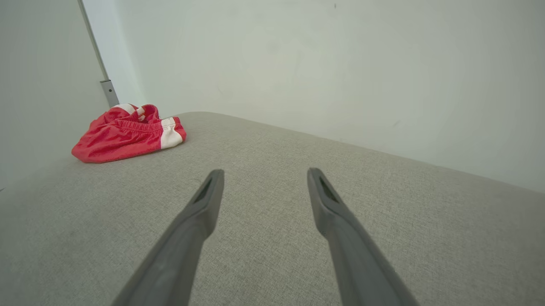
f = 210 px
> So how far away from us is pixel (422, 194) in this picture?
A) 26.0 centimeters
B) 45.7 centimeters
C) 80.4 centimeters
A) 26.0 centimeters
> Please compute the straight-line distance between pixel (445, 213) and pixel (429, 123).
A) 31.1 centimeters
B) 9.8 centimeters
C) 17.5 centimeters
A) 31.1 centimeters
> Say the depth of pixel (429, 123).
A) 81.6 centimeters
B) 14.1 centimeters
C) 45.4 centimeters
D) 25.3 centimeters
C) 45.4 centimeters
> which one closer to camera, pixel (308, 47) or pixel (423, 210)?
A) pixel (423, 210)
B) pixel (308, 47)
A) pixel (423, 210)
> the depth at pixel (445, 213)?
A) 23.0 centimeters
B) 110.6 centimeters
C) 242.8 centimeters
D) 50.4 centimeters
A) 23.0 centimeters
> In this picture, how far from the camera is pixel (216, 103)?
A) 52.8 centimeters
B) 165.6 centimeters
C) 113.1 centimeters
D) 77.3 centimeters
D) 77.3 centimeters
